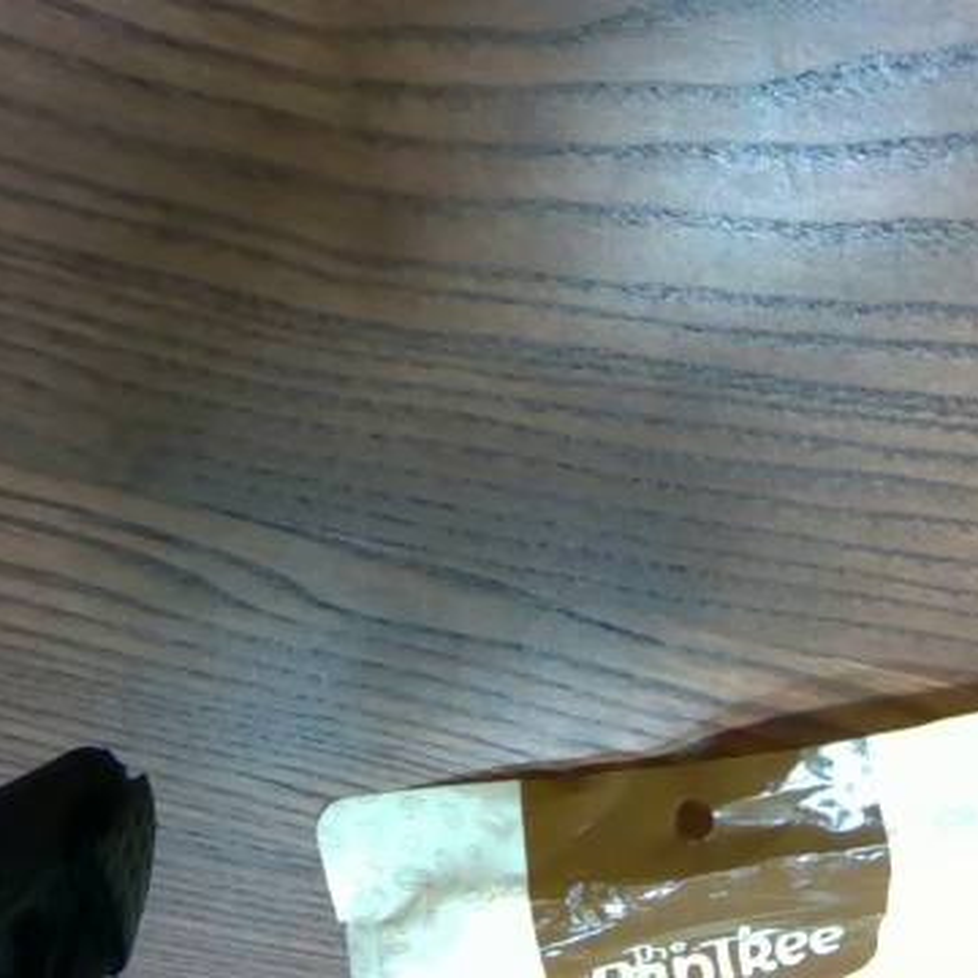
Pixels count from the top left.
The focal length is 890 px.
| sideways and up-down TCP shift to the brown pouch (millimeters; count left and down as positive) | -51, 67 |
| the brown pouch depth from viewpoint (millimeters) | 171 |
